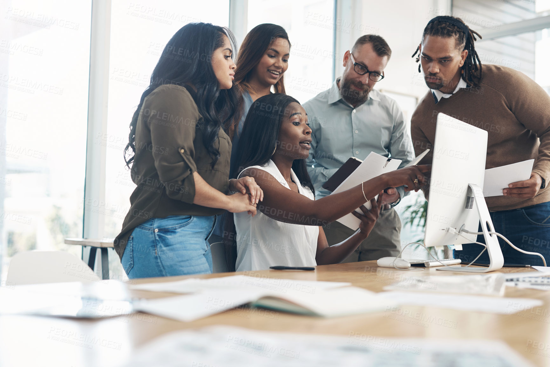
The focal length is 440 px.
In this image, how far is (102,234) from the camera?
307 cm

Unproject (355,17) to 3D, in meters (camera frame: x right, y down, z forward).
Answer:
(0.79, -1.62, 4.29)

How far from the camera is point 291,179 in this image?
191cm

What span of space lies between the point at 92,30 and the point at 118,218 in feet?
4.33

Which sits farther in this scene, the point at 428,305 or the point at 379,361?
the point at 428,305

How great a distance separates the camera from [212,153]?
150cm

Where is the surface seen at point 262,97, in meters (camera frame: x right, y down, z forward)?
(-0.05, -0.37, 1.88)

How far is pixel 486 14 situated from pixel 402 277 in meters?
4.50

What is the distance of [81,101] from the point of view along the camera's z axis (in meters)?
3.03

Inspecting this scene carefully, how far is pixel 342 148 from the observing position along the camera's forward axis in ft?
8.12

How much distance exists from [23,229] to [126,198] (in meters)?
0.69

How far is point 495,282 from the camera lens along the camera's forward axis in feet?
3.59

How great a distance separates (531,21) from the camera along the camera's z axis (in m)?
4.32

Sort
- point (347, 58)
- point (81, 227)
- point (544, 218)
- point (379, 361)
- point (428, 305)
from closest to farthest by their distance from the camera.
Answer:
1. point (379, 361)
2. point (428, 305)
3. point (544, 218)
4. point (347, 58)
5. point (81, 227)

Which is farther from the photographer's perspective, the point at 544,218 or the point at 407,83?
the point at 407,83

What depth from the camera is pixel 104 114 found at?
304 cm

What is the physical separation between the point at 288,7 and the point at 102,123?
2114 mm

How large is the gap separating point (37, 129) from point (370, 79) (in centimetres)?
210

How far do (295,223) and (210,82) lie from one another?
1.98ft

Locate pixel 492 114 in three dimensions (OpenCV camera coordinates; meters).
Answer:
(0.94, -0.30, 1.89)

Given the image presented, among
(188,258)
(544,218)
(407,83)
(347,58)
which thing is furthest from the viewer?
(407,83)

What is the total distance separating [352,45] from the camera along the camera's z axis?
175 inches

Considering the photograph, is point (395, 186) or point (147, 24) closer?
point (395, 186)
